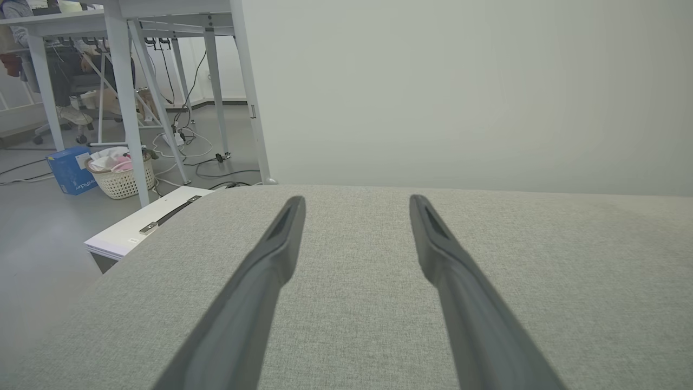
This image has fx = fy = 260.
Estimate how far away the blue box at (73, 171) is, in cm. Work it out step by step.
Physical size ≈ 22.5 cm
Edges: (66, 149), (81, 192)
Size in pixels = √((81 − 66)² + (192 − 149)²) = 46 px
Distance from the camera = focal length × physical size ÷ size in pixels = 260 × 22.5 ÷ 46 = 127.2 cm
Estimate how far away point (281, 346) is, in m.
0.22
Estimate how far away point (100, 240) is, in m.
0.68
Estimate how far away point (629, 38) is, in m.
0.48
